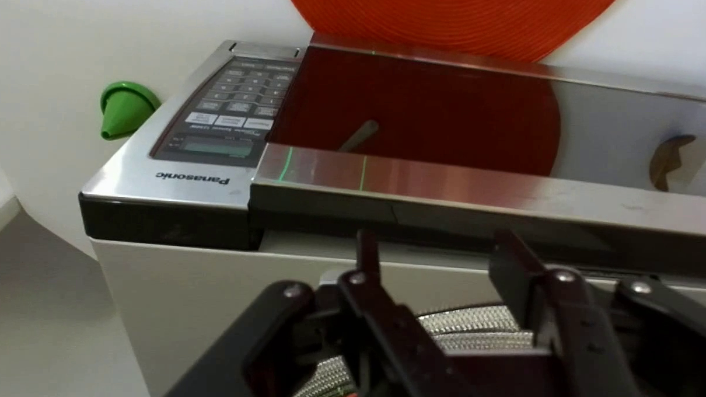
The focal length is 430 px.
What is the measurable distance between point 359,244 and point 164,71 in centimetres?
43.1

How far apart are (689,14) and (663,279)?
34.6cm

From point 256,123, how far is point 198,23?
22.8cm

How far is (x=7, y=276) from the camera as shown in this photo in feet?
2.438

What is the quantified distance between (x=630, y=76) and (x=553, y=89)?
135 millimetres

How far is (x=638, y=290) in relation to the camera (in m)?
0.115

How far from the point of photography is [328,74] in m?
0.370

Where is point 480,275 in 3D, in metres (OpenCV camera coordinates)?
(0.072, 0.044, 0.241)

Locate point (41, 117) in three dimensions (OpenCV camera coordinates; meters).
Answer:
(-0.381, -0.100, 0.530)

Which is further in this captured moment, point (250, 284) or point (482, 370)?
point (250, 284)

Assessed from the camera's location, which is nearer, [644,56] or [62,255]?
[644,56]

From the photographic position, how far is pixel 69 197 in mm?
600

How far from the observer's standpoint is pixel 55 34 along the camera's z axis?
0.471 m

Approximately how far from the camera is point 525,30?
0.449 metres

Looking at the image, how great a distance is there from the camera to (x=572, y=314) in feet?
0.325

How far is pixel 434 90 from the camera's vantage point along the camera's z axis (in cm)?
36.8

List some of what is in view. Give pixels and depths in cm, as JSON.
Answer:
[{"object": "green cone", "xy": [125, 111], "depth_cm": 48.3}]

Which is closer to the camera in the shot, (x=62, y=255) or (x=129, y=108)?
(x=129, y=108)
